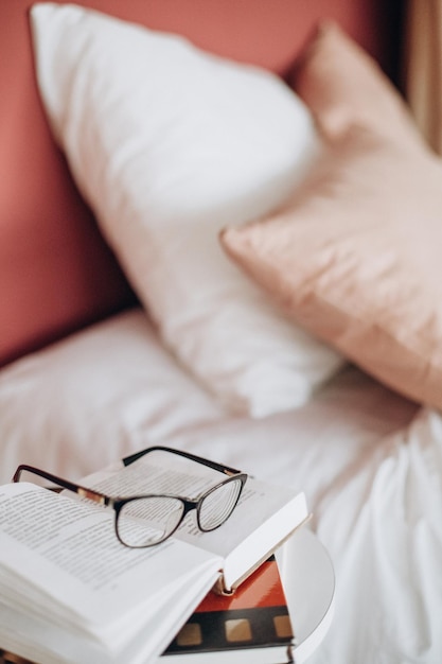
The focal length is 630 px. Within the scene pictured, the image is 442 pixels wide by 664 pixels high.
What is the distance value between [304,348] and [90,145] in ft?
1.33

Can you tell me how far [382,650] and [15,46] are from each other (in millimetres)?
825

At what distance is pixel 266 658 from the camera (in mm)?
406

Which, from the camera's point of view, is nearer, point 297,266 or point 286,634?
point 286,634

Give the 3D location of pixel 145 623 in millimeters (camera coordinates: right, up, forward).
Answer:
(-45, -175, 379)

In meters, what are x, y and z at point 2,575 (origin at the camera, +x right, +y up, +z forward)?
(-0.14, -0.16, 0.41)

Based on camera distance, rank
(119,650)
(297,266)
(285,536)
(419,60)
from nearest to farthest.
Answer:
1. (119,650)
2. (285,536)
3. (297,266)
4. (419,60)

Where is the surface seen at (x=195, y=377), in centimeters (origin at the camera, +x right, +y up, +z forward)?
(-4, -6, 87)

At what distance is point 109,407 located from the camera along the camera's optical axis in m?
0.79

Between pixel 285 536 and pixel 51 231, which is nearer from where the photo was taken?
pixel 285 536

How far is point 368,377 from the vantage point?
951 mm

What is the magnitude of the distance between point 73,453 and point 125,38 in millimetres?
574

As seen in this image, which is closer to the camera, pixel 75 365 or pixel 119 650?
pixel 119 650

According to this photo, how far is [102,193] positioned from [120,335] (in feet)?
0.68

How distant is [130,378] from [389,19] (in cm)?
134

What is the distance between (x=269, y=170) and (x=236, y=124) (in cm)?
8

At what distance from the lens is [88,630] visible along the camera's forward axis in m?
0.36

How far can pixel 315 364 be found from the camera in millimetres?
876

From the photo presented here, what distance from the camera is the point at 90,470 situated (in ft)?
2.38

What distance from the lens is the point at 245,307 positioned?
33.9 inches

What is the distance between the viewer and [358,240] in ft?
2.53

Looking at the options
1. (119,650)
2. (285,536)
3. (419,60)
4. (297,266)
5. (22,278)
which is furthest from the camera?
(419,60)

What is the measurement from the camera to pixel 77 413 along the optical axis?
78 centimetres
